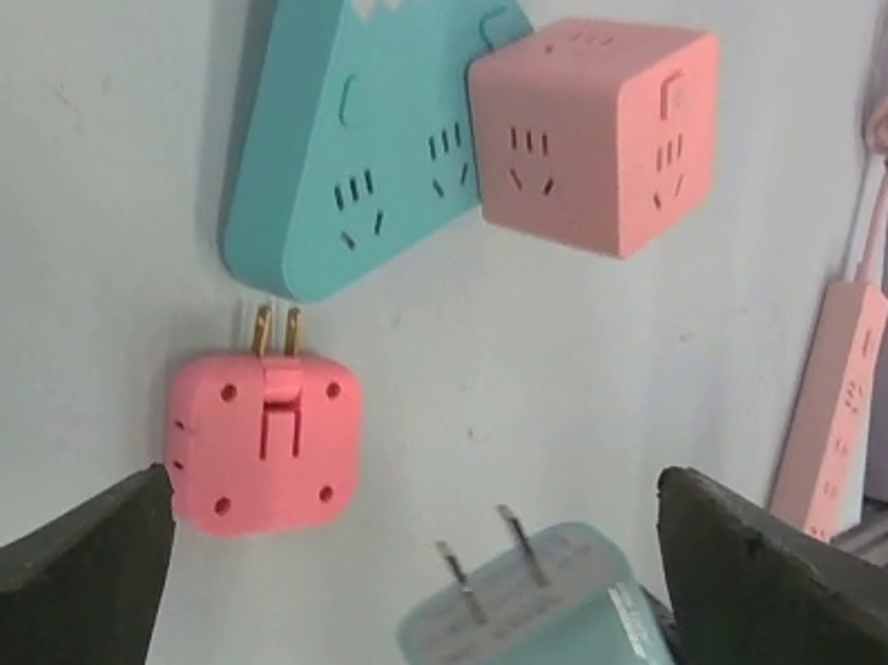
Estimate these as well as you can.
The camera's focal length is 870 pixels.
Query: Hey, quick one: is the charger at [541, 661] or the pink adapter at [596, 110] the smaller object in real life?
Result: The charger.
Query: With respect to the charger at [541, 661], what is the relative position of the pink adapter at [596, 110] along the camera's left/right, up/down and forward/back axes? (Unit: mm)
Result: 32 mm to the right, 128 mm up and 110 mm forward.
